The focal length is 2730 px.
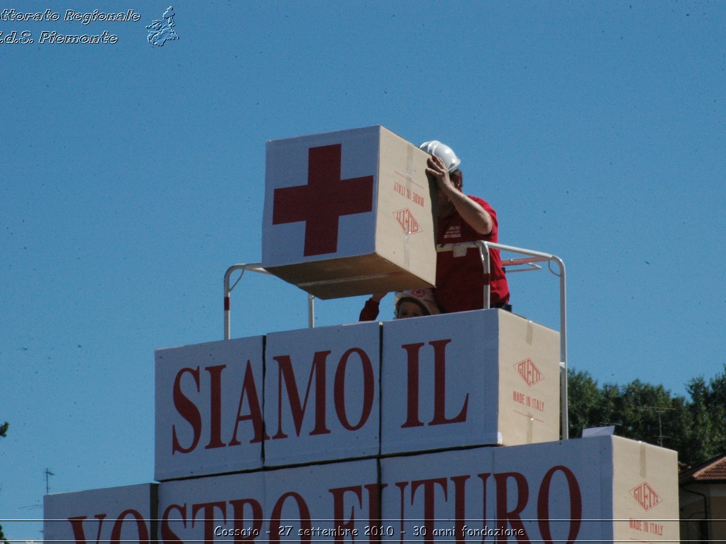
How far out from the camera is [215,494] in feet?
58.6

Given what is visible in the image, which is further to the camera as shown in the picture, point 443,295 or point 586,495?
point 443,295

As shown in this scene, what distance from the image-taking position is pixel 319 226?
57.6 feet

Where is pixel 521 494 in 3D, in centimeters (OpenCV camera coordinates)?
(92, 130, 1589)

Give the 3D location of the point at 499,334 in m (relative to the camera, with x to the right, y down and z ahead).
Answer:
(0.82, 0.37, 16.33)

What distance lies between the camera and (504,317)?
16482 millimetres

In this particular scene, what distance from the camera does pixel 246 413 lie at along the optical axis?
58.7 feet

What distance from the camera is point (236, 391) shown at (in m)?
18.0

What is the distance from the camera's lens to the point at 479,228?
714 inches

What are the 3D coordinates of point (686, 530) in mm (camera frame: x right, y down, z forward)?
(8897, 7116, 75165)

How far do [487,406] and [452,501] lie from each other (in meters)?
0.62

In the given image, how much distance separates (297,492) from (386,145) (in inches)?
89.2

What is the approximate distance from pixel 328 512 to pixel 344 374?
887mm

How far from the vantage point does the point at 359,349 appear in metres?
17.2

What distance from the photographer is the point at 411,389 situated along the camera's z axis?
16.8 meters

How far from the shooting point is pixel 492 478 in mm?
16061

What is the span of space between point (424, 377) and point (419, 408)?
20cm

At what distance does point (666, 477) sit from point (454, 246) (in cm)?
252

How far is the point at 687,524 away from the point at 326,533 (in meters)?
59.4
